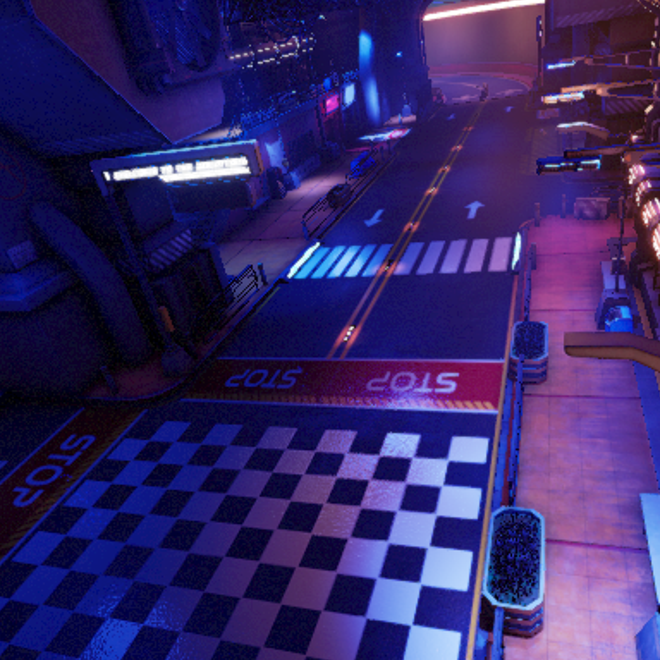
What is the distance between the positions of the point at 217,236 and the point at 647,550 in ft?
90.9

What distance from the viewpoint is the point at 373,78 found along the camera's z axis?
54999 mm

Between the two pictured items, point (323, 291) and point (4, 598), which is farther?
point (323, 291)

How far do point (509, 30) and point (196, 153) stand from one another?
246 feet

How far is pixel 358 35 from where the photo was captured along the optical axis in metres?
59.5

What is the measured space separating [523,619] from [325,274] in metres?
19.1

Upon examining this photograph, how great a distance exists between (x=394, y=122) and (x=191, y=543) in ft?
174

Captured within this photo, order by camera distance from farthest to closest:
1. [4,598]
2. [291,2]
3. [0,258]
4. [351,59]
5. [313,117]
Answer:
[351,59] → [313,117] → [291,2] → [0,258] → [4,598]

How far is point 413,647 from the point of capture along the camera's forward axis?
951cm

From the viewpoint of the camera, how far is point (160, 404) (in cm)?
1869

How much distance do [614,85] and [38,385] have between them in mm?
19737

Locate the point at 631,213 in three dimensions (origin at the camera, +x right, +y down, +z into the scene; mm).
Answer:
(13773, -5198, 24501)

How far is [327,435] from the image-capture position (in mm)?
15432

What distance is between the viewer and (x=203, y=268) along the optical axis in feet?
75.2

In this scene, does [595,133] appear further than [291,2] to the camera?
No

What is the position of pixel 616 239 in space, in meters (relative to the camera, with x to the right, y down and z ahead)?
(12.12, -3.74, 22.69)

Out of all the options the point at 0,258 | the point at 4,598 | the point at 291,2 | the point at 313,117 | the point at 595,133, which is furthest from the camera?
the point at 313,117

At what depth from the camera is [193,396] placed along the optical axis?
18.8 meters

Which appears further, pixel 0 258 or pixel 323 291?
pixel 323 291

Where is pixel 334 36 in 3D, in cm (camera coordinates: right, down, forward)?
(74, -2978, 5910)

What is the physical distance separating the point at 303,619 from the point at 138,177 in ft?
41.6

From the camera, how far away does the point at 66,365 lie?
19.5 meters

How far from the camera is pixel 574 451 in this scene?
498 inches
